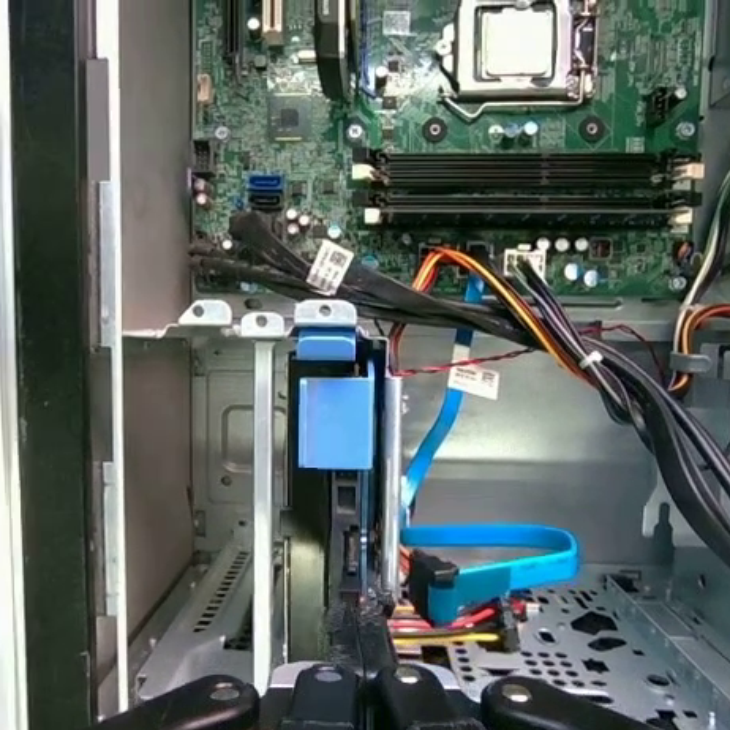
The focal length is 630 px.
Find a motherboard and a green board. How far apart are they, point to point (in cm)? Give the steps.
Motherboard: at (504, 133), depth ≈ 29.8 cm
Green board: at (650, 38), depth ≈ 29.2 cm
Gap across the image ≈ 8.0 cm
Depth gap = 29.8 - 29.2 = 0.6 cm
Distance = √(gap across the image² + depth gap²) = √(8.0² + 0.6²) = 8.0 cm
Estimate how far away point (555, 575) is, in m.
0.193
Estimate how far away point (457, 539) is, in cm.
22.7
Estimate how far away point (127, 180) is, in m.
0.234
